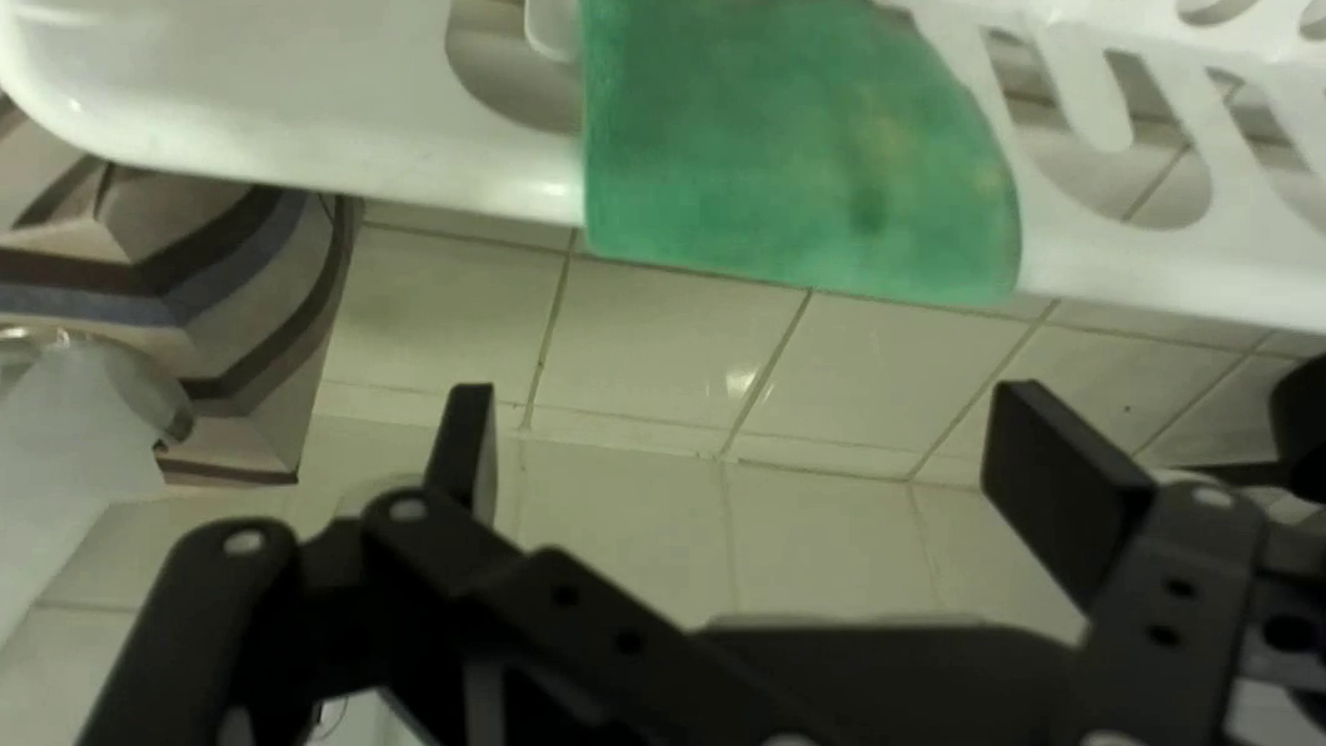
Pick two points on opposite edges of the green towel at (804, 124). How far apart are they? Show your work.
Actual size ≈ 10.6 cm
Edge pixels: (586, 91), (1001, 154)
Apparent size = √((1001 − 586)² + (154 − 91)²) = 420 px
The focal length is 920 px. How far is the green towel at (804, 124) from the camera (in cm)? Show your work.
Distance = focal length × actual size / apparent size = 920 × 10.6 / 420 = 23.2 cm
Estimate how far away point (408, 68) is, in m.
0.223
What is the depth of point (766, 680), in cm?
7.9
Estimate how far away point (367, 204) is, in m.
0.371
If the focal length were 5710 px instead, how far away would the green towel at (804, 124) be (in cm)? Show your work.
Distance = focal length × actual size / apparent size = 5710 × 10.6 / 420 = 144.1 cm
